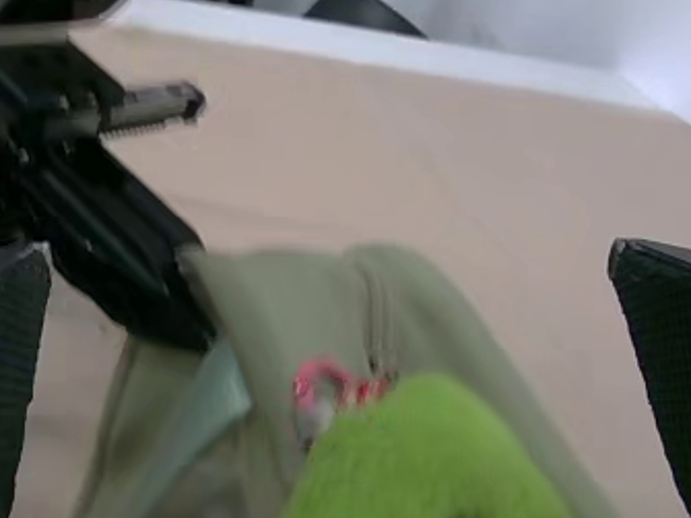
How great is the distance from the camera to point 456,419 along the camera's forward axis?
0.387 feet

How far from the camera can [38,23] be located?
206 mm

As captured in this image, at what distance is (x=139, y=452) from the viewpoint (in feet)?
0.663

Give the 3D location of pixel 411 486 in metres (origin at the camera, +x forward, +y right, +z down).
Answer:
(0.109, 0.008, 0.029)

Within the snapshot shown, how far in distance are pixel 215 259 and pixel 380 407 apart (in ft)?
0.243

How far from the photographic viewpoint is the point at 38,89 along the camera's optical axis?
0.207 m

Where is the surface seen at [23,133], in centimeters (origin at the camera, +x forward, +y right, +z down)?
(20.2, -8.3, -3.2)

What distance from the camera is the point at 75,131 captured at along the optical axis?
0.212m

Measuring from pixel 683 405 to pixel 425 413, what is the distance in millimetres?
35

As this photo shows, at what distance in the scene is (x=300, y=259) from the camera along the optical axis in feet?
0.604

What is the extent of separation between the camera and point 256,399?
0.162m

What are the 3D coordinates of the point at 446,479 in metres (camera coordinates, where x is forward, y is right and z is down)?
(0.111, 0.013, 0.029)

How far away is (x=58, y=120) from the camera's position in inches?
8.10

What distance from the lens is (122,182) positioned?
213mm

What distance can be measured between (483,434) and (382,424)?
0.58 inches
